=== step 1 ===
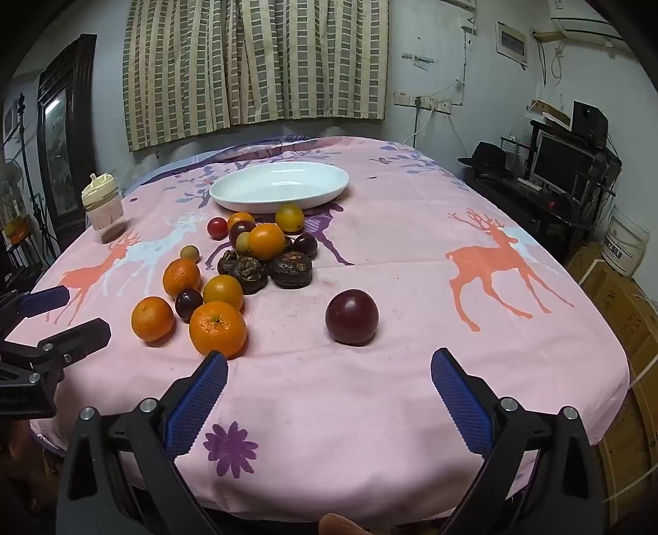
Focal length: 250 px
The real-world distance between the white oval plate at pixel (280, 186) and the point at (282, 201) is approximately 17 centimeters.
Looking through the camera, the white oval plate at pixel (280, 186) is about 47 centimeters away.
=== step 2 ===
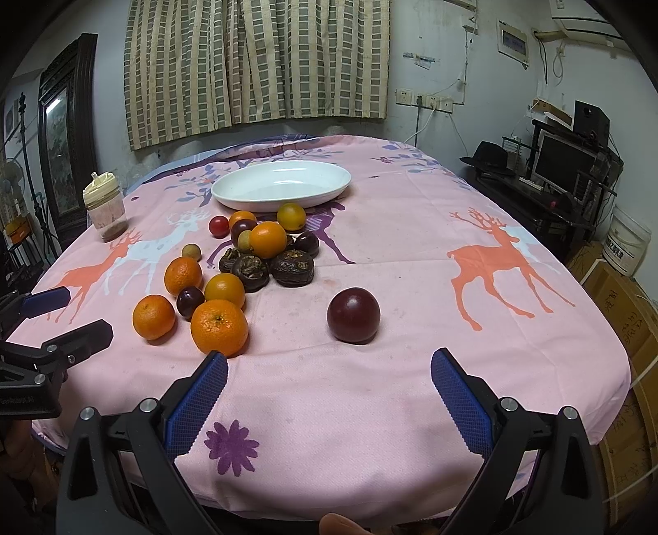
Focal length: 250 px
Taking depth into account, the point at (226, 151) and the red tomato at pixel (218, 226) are 49 centimeters apart.
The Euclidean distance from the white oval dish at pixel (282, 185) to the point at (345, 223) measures 20 centimeters.
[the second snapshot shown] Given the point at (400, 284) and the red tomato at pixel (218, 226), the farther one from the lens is the red tomato at pixel (218, 226).
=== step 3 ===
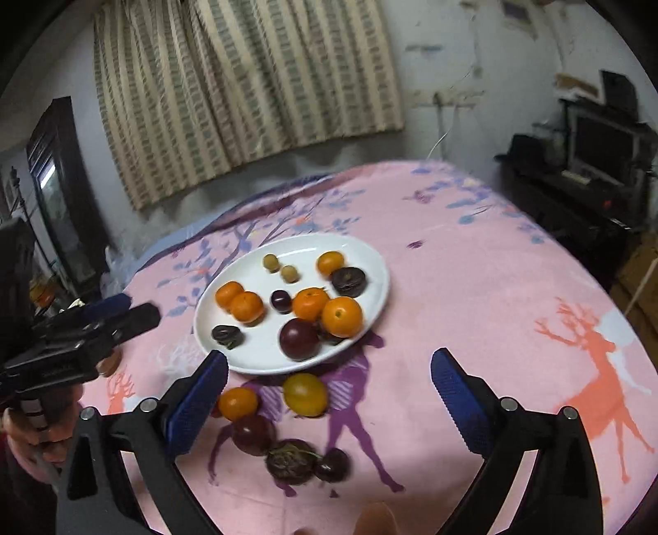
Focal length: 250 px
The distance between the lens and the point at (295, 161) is 106 centimeters.
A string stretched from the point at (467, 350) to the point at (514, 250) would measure 19 centimeters.
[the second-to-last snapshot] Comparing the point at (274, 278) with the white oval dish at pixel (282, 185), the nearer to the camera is the point at (274, 278).
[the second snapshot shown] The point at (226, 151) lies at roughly 65 centimeters from the camera.
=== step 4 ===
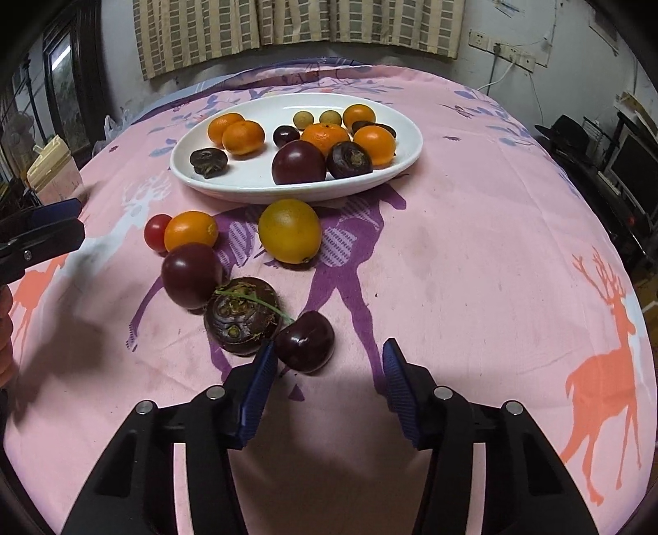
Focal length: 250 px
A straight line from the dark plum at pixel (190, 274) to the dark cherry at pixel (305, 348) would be 7 centimeters long.
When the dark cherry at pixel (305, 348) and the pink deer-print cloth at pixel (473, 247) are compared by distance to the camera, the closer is the dark cherry.
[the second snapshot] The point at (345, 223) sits 35 centimeters from the camera.
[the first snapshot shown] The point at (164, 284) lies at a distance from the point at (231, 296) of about 9 centimeters.
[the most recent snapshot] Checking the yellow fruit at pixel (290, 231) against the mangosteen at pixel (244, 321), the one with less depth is the mangosteen.
